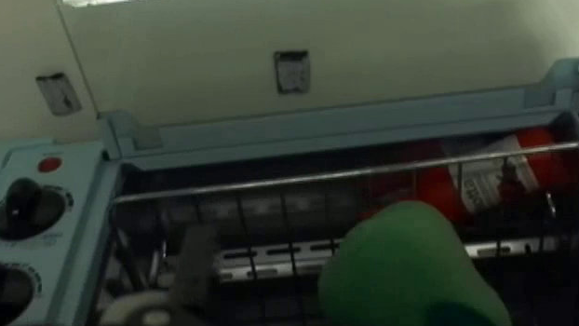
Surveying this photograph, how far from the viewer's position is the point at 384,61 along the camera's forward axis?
38.9 cm

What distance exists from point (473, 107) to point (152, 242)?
18.5 centimetres

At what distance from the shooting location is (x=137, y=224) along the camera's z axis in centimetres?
34.9

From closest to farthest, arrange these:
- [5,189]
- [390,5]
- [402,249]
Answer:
[402,249] < [5,189] < [390,5]

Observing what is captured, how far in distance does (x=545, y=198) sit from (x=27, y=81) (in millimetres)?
295

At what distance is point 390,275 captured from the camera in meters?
0.301

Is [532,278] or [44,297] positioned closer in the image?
[44,297]

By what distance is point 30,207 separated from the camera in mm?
317

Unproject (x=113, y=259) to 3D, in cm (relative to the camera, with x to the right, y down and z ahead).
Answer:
(-8.4, 4.6, 32.3)

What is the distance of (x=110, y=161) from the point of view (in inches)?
14.29

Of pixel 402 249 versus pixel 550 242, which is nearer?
pixel 402 249

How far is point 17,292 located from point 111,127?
4.73 inches

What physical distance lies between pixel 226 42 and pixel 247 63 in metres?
0.018

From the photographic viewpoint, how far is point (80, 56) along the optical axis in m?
0.378

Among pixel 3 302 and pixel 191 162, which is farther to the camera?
pixel 191 162

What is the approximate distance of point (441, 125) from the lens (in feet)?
1.206

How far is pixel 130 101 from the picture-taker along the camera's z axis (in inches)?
15.64

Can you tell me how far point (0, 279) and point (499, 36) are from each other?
28.3cm

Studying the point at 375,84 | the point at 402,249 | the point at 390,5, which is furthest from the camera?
the point at 375,84

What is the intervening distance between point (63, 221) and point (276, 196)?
11.2cm

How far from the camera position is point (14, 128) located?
0.406 metres

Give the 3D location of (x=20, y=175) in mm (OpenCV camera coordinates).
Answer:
(-139, 6, 348)

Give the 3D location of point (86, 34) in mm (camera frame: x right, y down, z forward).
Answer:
(-111, -70, 370)
